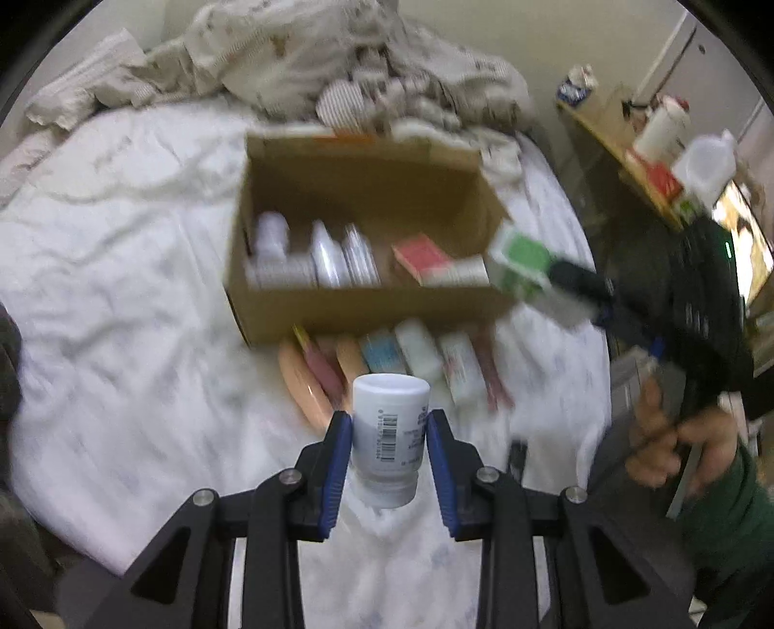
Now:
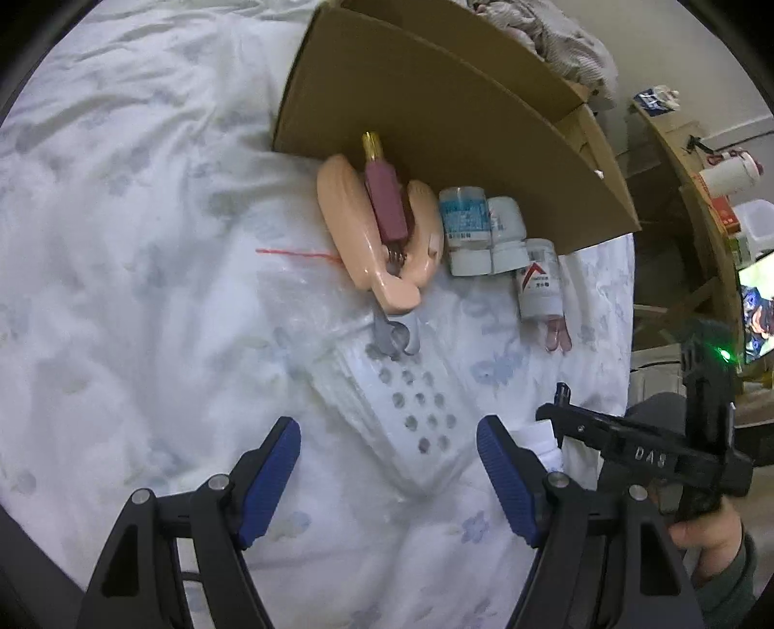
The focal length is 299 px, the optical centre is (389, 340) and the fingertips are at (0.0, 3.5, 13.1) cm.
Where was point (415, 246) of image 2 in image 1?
[347, 391]
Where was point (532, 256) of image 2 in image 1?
[446, 355]
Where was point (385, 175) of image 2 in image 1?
[317, 358]
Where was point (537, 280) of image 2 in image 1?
[456, 374]
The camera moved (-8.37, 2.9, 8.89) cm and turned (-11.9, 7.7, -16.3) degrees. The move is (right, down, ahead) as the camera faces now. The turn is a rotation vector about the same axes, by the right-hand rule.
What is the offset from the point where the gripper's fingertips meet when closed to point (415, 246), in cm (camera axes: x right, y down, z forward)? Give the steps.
Match in image 1: (347, 391)
Lens distortion: small
With the camera's turn undone = (347, 391) rotated by (11.9, -7.7, 16.3) degrees = (302, 310)
Shift in x = 302 - 415 = -113 px
Pixels from centre = 302 - 389 = -87 px
Depth = (focal length × move right - pixels from centre × move ahead) / shift = (299 × (-8.37) - (-87) × 8.89) / (-113) = (-2502.63 - (-773.43)) / (-113) = -1729.2 / (-113) = 15.3 cm
Right of the camera ≈ 1.4 cm
Down from the camera ≈ -5.0 cm
From the fingertips = (right, down, depth) - fingertips = (1.4, -5.0, 15.3) - (0.0, 3.5, 13.1) = (1.4, -8.5, 2.2) cm
Is that point where the fingertips would close? no
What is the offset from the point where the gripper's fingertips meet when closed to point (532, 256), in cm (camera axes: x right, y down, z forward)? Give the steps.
Match in image 1: (446, 355)
Lens distortion: too large to triangulate
Depth ≈ 19.4 cm
Right of the camera ≈ 10.4 cm
Down from the camera ≈ -6.1 cm
From the fingertips = (right, down, depth) - fingertips = (10.4, -6.1, 19.4) - (0.0, 3.5, 13.1) = (10.4, -9.6, 6.3) cm
Is that point where the fingertips would close? no
